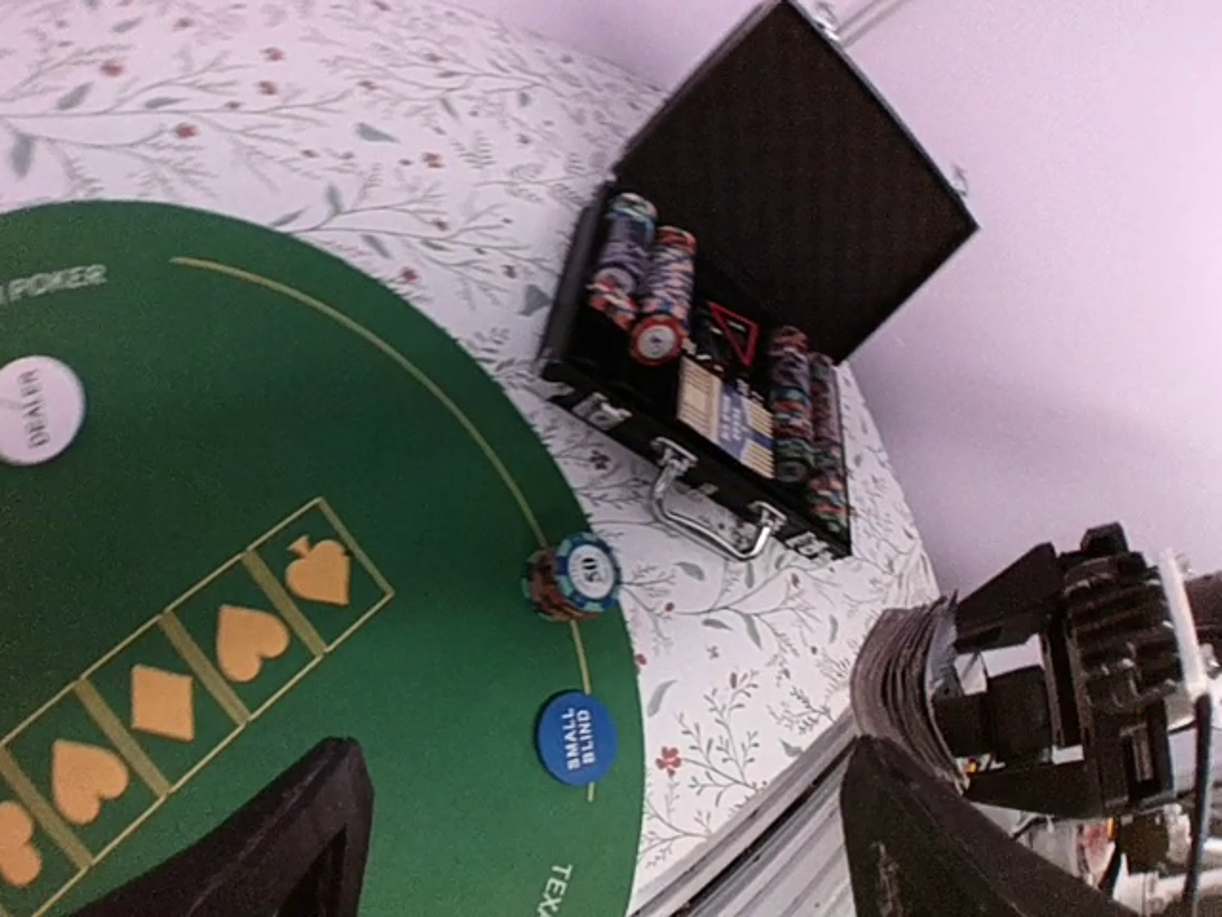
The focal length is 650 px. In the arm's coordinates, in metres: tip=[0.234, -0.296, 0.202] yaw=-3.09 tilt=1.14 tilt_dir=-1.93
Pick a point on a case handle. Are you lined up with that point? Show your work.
Case handle: pixel (676, 459)
Going straight down, the gripper lands at: (295, 766)
Offset right in the image ≈ 0.191 m
Offset up in the image ≈ 0.198 m
Image right, in the arm's axes = (cos(yaw), sin(yaw)) = (cos(-3.09), sin(-3.09)) = (-0.999, -0.052)
Image up, in the arm's axes = (-sin(yaw), cos(yaw)) = (0.052, -0.999)
Move = offset right × image right + offset up × image up = 0.191 × (-0.999, -0.052) + 0.198 × (0.052, -0.999) = (-0.181, -0.208) m
New position = tip + move = (0.234, -0.296) + (-0.181, -0.208) = (0.053, -0.504) m
Distance to move = √((-0.181)² + (-0.208)²) = 0.276 m
Lined up (within 0.02 m)? 0.276 ≥ 0.02, so no
